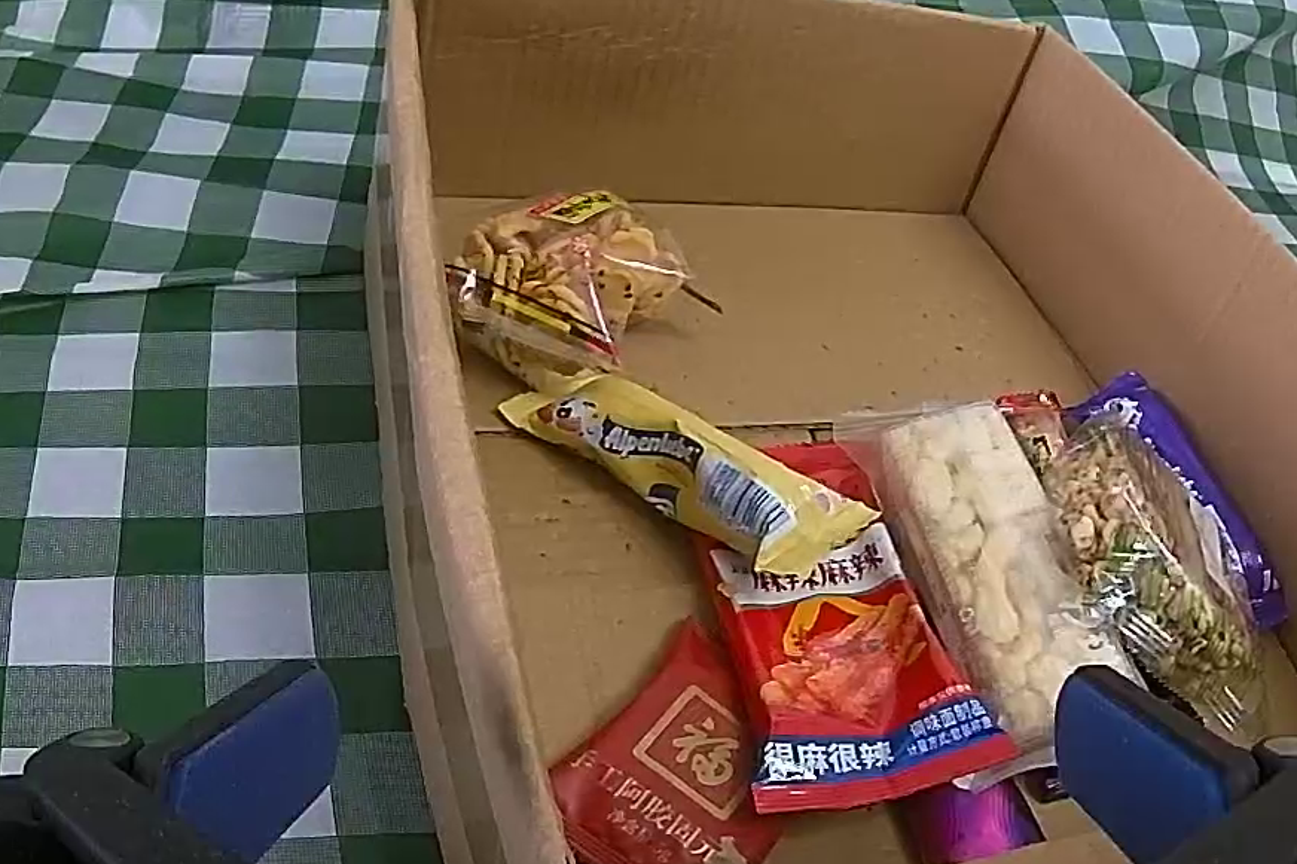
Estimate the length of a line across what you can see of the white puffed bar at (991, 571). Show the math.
Real size ≈ 4.2 cm
Endpoints: (926, 604), (1060, 538)
Size in pixels = sqrt((1060 - 926)^2 + (604 - 538)^2) = 149 px
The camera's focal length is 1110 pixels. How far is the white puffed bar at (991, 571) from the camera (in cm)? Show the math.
Distance from the camera = focal length * real size / size in pixels = 1110 * 4.2 / 149 = 31.3 cm
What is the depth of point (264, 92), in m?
0.50
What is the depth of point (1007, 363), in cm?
42.9
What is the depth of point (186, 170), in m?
0.44
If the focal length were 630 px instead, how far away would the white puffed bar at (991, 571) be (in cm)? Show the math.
Distance from the camera = focal length * real size / size in pixels = 630 * 4.2 / 149 = 17.8 cm
